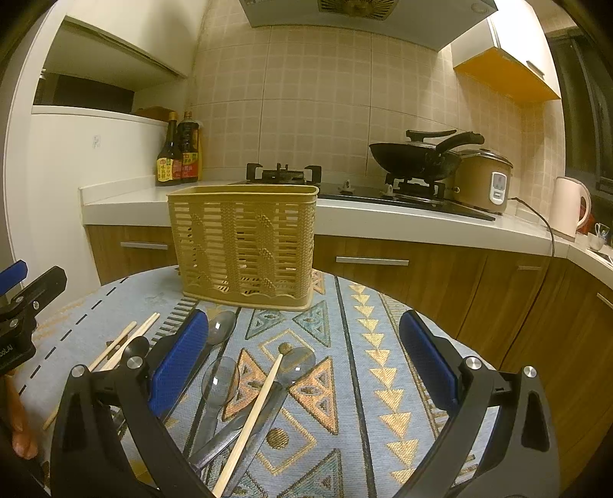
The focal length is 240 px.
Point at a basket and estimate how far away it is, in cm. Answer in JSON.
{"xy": [243, 241], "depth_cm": 25.9}
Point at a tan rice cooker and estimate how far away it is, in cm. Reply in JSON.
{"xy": [482, 182], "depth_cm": 69.0}
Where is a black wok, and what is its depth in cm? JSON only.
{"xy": [422, 159], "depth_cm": 55.7}
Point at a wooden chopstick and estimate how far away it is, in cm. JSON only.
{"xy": [248, 428], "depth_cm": 13.6}
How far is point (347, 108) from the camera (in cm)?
83.6
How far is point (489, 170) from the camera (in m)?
0.653
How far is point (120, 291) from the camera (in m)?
0.288
